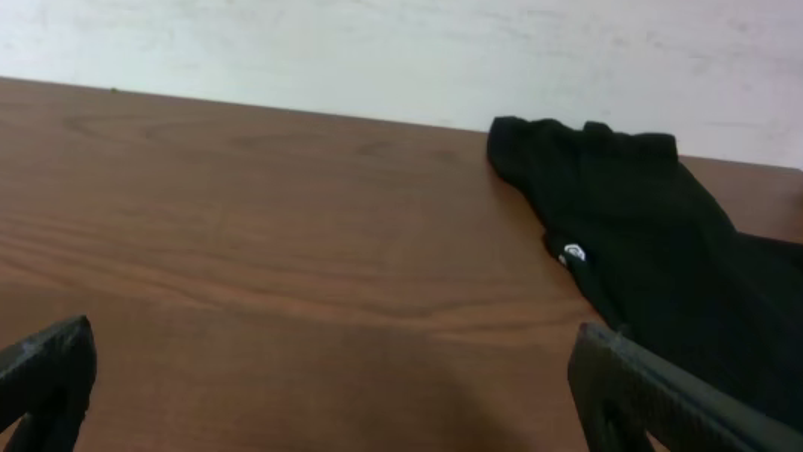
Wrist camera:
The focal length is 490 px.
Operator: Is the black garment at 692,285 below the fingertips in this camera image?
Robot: No.
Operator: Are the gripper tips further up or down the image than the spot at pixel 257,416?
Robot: In the image, the gripper tips appear further up.
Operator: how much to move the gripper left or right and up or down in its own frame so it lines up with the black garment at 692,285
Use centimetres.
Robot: Move the gripper 26.6 centimetres right and 14.8 centimetres down.
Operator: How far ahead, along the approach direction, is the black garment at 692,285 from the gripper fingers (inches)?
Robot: Something like 8.8 inches.
